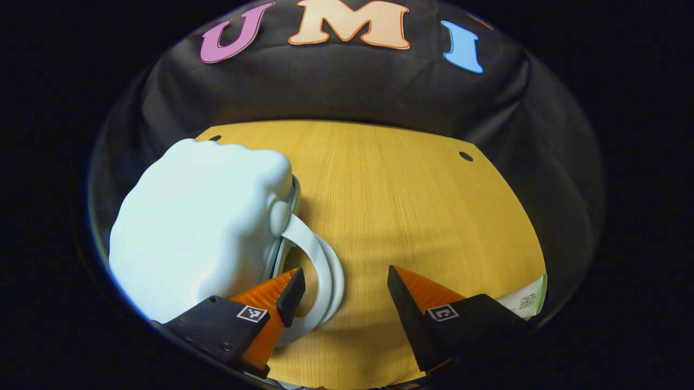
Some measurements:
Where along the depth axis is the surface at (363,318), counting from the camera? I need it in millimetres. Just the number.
167

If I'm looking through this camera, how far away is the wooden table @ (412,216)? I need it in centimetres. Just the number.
28.7

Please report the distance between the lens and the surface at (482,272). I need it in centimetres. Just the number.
20.8

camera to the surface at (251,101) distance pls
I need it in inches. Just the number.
17.2

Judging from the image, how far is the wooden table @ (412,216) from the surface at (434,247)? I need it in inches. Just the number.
2.8

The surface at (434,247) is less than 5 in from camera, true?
no

